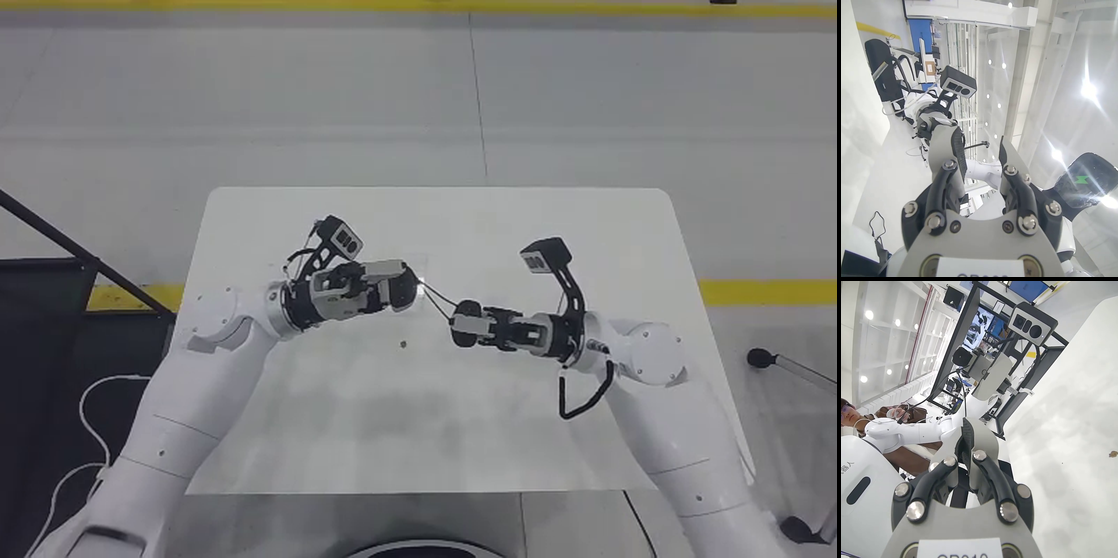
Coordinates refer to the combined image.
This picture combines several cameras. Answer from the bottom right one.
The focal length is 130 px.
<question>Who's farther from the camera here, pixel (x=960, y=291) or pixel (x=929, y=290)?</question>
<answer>pixel (x=929, y=290)</answer>
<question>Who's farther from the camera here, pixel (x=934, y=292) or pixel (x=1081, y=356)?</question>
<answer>pixel (x=934, y=292)</answer>
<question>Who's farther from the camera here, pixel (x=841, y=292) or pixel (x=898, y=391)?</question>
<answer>pixel (x=898, y=391)</answer>
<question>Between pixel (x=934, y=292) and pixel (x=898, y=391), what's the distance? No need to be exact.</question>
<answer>331 centimeters</answer>
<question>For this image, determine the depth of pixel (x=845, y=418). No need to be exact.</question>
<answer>70 centimeters</answer>
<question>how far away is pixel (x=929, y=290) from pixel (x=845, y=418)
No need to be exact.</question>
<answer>491 centimeters</answer>
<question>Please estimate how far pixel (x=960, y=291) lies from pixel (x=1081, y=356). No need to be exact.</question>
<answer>374 centimeters</answer>
